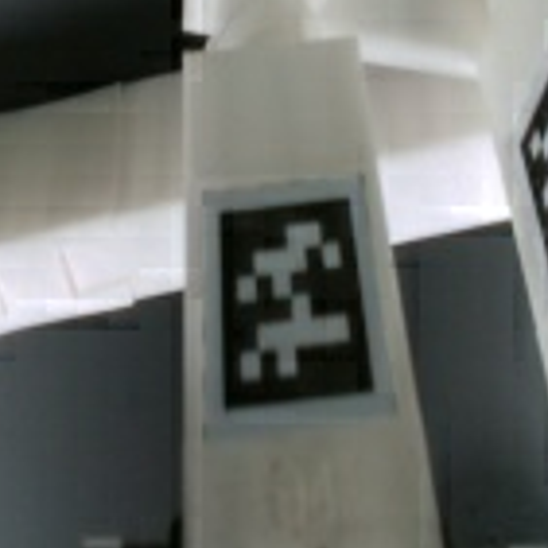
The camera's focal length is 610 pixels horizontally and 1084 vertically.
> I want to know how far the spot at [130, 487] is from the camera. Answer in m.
0.276m from the camera.
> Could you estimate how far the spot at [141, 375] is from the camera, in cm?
It's roughly 24.1cm from the lens.
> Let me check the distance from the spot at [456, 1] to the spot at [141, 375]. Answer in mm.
Looks like 144mm.
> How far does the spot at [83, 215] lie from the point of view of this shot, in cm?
It's 16.2cm away.
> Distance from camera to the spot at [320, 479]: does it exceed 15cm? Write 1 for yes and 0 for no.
0
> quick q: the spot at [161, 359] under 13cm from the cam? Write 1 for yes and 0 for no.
0
